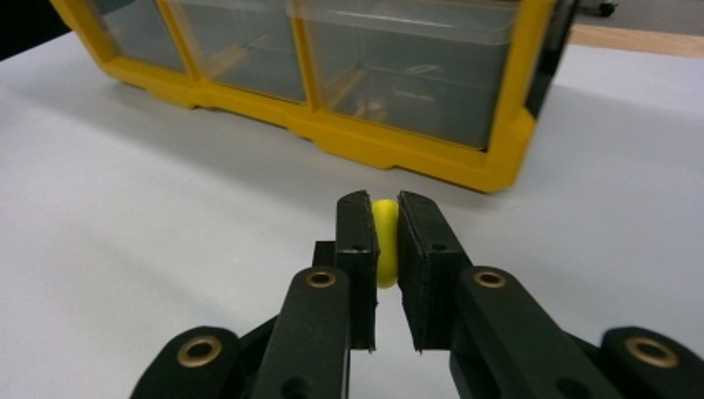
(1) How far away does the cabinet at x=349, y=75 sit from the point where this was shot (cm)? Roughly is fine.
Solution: That's 22 cm.
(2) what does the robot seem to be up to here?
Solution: it seems to be gripping a small item, maybe to put it away or move it somewhere.
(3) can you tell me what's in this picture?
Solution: a black two-fingered gripper holds a small yellow object over a white surface, with a yellow-framed storage unit with clear fronts behind it.
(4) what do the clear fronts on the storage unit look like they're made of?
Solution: they look like see-through plastic.
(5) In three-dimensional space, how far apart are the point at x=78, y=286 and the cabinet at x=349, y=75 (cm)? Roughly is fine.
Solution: The distance is about 20 cm.
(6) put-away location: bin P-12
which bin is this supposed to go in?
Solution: bin P-12
